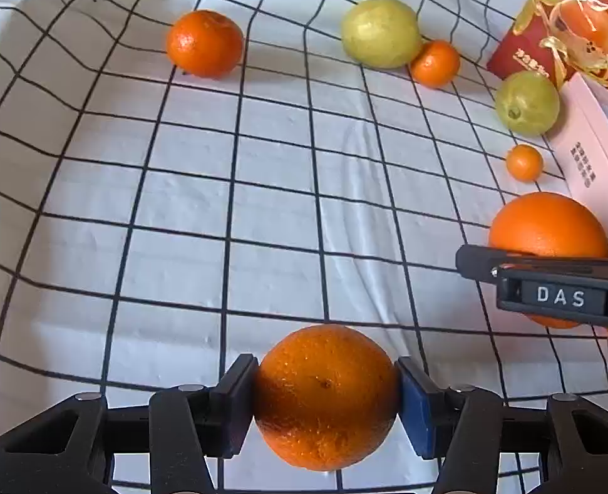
please estimate depth for the mandarin near x=326, y=396
121 millimeters
please estimate depth for the pink box near x=603, y=167
313 millimeters
please estimate depth for the checked cloth near x=71, y=217
204 millimeters
please estimate depth for the large orange near x=547, y=226
215 millimeters
